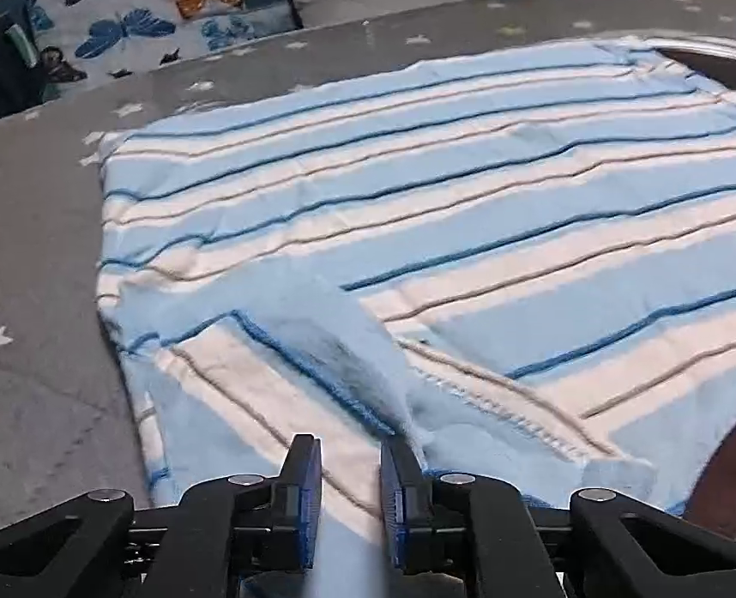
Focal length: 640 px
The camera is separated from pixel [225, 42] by 159cm.
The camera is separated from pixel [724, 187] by 27cm.
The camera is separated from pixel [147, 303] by 24cm.
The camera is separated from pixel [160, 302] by 24cm.
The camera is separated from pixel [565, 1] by 61cm.
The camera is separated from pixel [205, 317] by 23cm.
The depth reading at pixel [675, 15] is 56cm.
